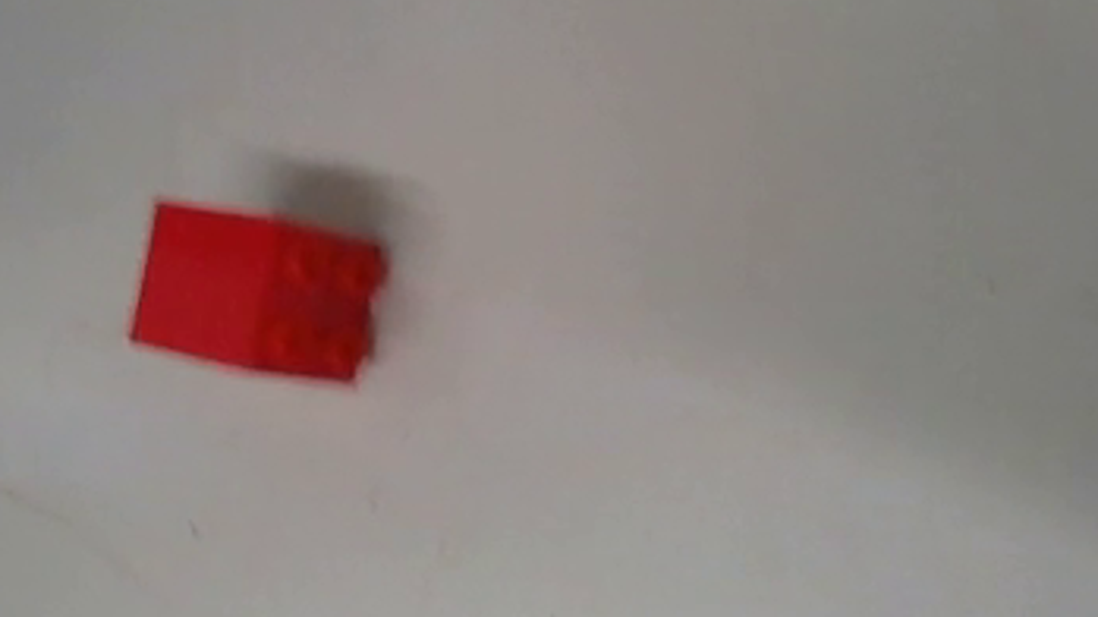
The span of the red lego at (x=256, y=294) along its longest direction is 4.9 centimetres.
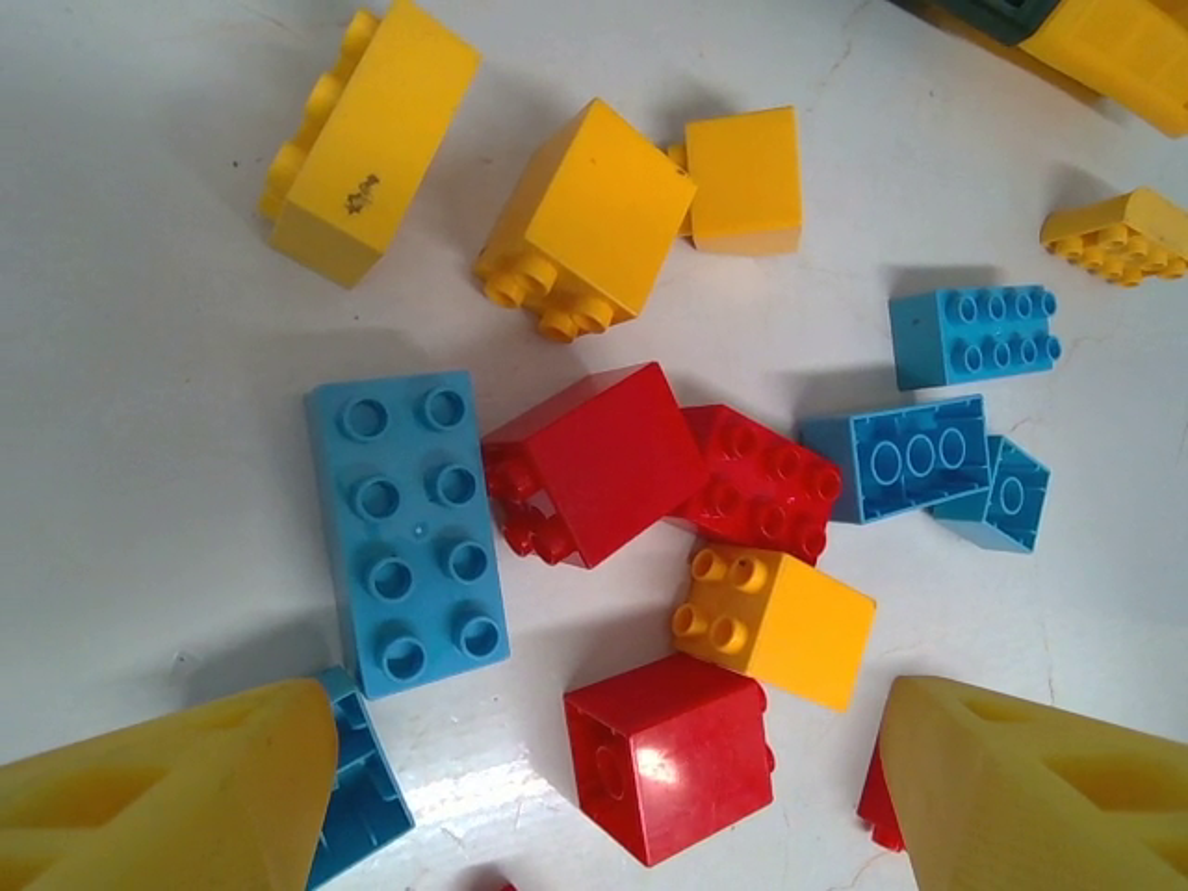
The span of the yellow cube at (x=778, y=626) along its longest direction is 4.9 centimetres.
